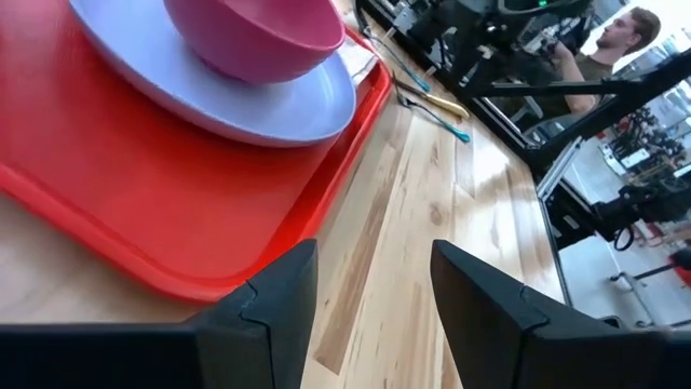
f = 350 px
For the fingers to point straight at the plate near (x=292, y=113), how much horizontal and vertical travel is needed?
Answer: Left by 6.2 centimetres; up by 1.8 centimetres
Is the tray near (x=190, y=204) sitting left or right of the fingertips?
Answer: Left
How far does the arm still need to advance before the fingertips are even with the plate?
Answer: 23.1 centimetres
30 centimetres forward along the gripper axis — would that still leave it short of the tray near (x=190, y=204)?
Answer: Nope
